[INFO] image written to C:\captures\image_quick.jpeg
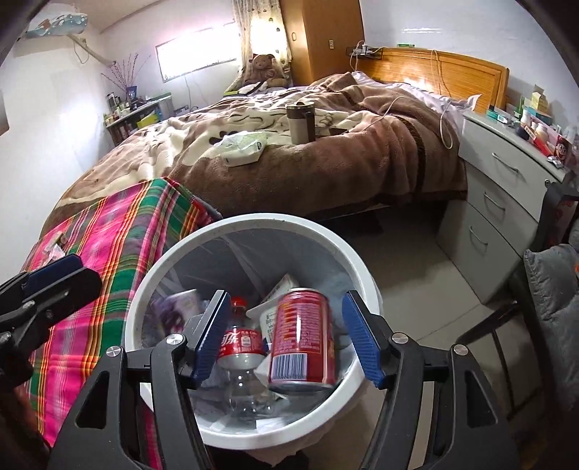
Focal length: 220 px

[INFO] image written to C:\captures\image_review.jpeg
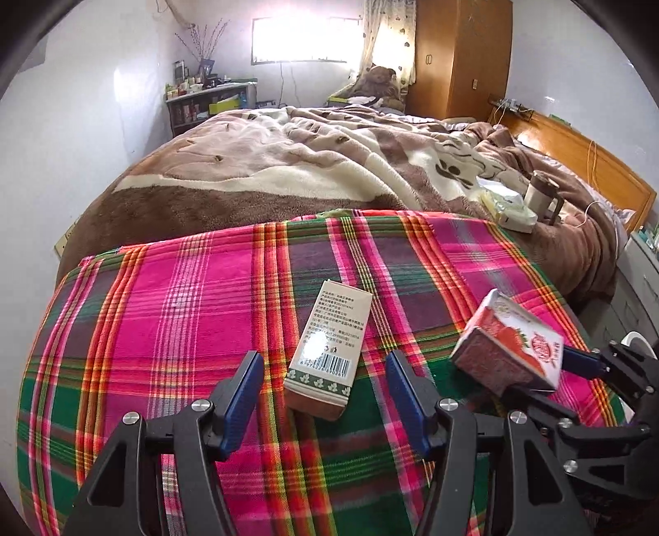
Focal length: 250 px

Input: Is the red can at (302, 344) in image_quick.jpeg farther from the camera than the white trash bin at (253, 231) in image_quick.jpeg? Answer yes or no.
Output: No
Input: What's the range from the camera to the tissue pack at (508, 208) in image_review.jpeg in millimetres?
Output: Estimated at 398 millimeters.
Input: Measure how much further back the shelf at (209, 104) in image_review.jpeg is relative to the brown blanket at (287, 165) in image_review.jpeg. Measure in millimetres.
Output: Looks like 1026 millimeters.
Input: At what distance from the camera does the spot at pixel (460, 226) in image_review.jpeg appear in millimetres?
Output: Estimated at 253 millimeters.
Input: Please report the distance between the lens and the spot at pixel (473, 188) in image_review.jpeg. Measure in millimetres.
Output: Roughly 534 millimeters from the viewpoint.
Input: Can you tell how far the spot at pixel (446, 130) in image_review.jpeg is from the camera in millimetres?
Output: About 1094 millimeters from the camera.
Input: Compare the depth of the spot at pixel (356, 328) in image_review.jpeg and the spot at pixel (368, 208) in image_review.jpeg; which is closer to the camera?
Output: The spot at pixel (356, 328) in image_review.jpeg is closer to the camera.
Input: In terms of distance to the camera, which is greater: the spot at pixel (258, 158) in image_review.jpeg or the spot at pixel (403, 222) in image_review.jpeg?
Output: I'd go with the spot at pixel (258, 158) in image_review.jpeg.
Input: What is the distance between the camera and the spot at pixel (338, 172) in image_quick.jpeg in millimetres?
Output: Roughly 533 millimeters.
